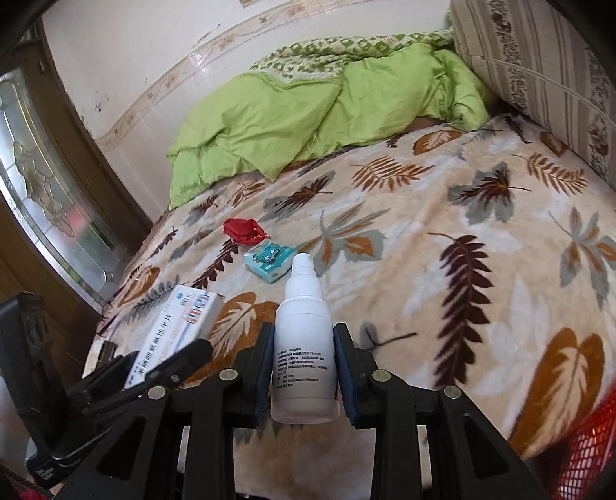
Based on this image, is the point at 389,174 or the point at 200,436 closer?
the point at 200,436

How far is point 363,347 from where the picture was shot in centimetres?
19.4

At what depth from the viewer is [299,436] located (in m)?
0.15

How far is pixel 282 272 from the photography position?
1.024 ft

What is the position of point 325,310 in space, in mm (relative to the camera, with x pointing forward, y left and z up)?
(117, -9, -30)

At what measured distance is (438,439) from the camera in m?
0.05

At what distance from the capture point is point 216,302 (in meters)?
0.17

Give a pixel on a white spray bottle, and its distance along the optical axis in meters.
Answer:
[304,347], 0.098 meters

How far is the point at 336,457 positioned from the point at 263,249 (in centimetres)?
27.7

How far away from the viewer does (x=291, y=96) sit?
56.7 centimetres

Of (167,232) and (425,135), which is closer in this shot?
(425,135)

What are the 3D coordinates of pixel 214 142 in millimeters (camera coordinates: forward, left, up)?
(621, 270, 321)

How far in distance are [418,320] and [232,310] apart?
225 mm

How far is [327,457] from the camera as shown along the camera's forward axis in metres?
0.14

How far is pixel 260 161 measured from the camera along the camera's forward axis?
58.2cm

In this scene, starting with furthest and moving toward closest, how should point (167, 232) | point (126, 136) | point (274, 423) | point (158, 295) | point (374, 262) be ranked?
point (126, 136) → point (167, 232) → point (158, 295) → point (374, 262) → point (274, 423)

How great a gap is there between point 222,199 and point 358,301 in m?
0.53

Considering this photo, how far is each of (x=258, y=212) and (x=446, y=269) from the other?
371mm
